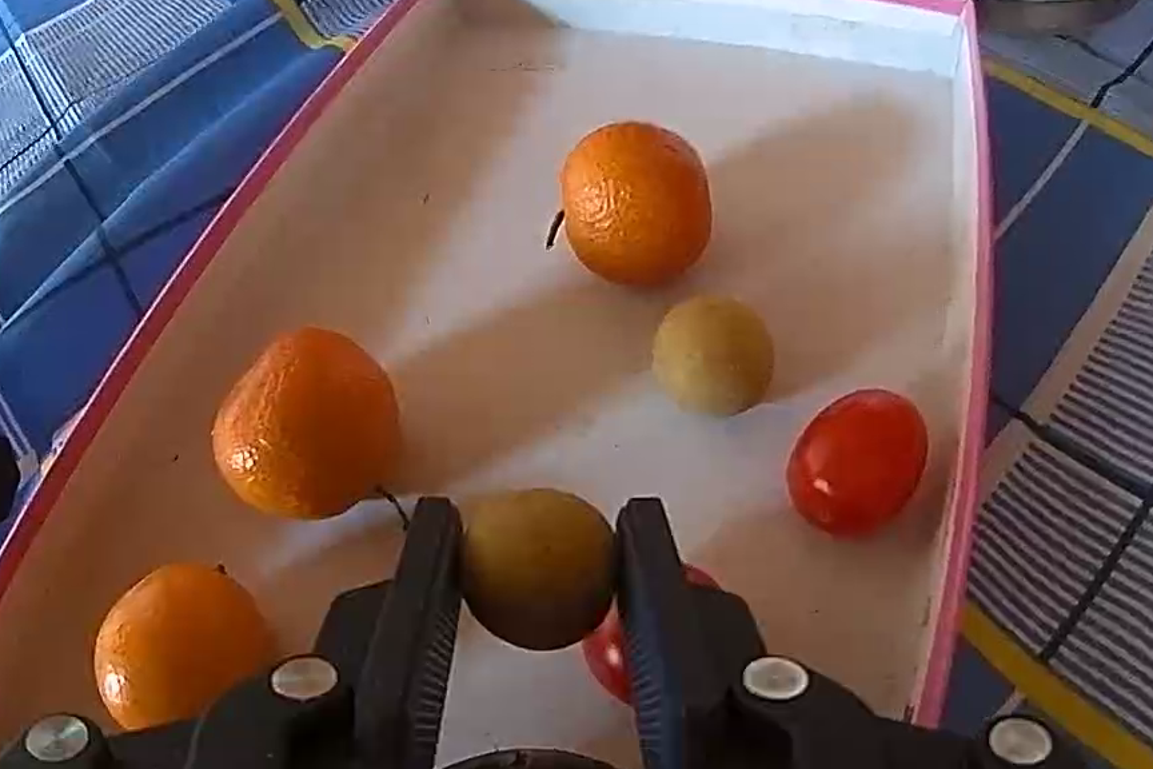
(1) Were the brownish-yellow round fruit located at x=538, y=568 swapped with the red tomato located at x=858, y=461, would the brownish-yellow round fruit located at x=538, y=568 move toward the right side of the frame?
(a) no
(b) yes
Solution: b
(2) Which of the small yellowish fruit located at x=711, y=354 or the brownish-yellow round fruit located at x=538, y=568 could a straight wire from the camera reach using the shorter length?
(a) the small yellowish fruit
(b) the brownish-yellow round fruit
Solution: b
